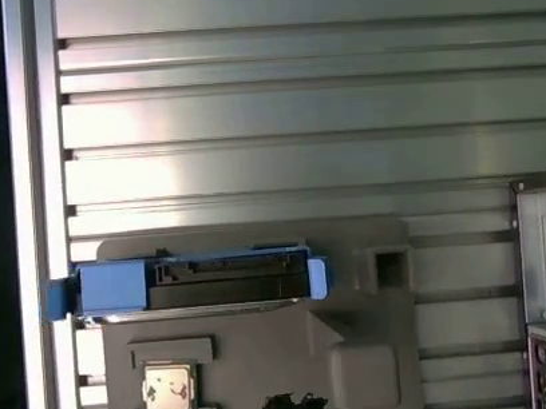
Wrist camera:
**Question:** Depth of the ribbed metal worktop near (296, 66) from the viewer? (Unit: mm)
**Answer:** 386 mm.

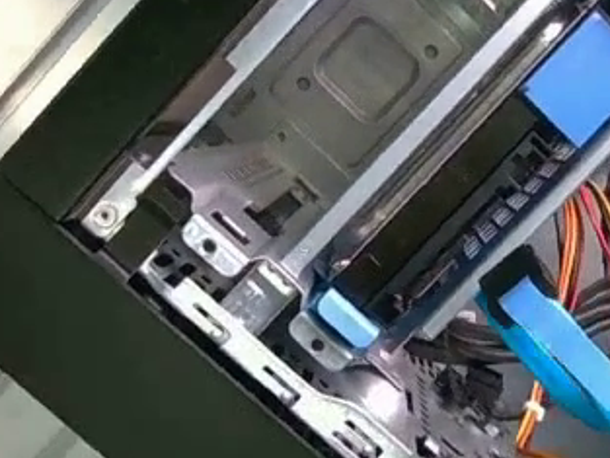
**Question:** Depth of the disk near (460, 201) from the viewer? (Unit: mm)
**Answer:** 198 mm.

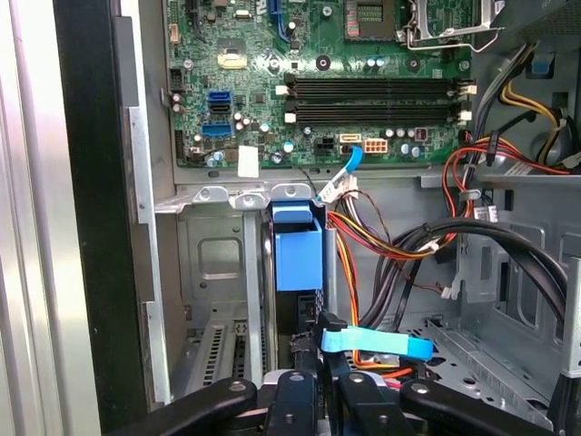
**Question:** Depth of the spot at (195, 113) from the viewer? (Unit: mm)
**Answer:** 293 mm.

